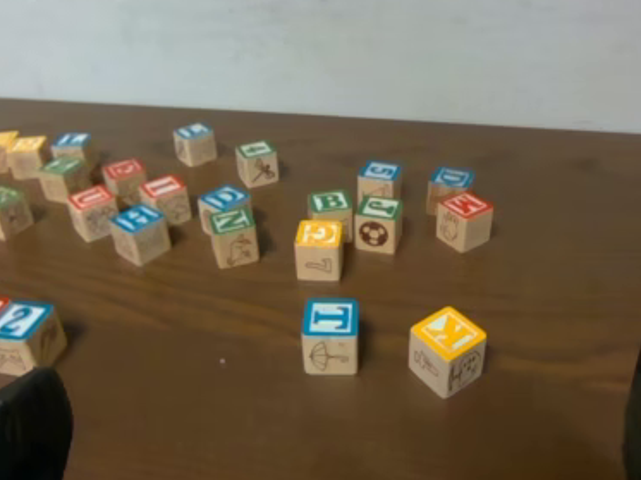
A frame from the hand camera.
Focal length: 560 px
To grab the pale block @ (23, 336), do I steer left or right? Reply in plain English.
Horizontally, the pale block @ (23, 336) is offset from the gripper to the left.

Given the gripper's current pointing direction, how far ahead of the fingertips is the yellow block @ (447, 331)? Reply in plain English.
The along-axis distance from the fingertips to the yellow block @ (447, 331) works out to 0.171 metres.

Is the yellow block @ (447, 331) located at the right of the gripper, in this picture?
Yes

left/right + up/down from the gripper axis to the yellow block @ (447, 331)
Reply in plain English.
The alignment correction needed for the yellow block @ (447, 331) in the gripper frame is 0.060 metres right and 0.117 metres down.

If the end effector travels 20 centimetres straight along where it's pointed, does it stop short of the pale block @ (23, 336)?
No

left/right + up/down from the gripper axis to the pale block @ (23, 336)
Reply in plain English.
The sideways and vertical offset from the gripper's axis to the pale block @ (23, 336) is 0.172 metres left and 0.125 metres down.

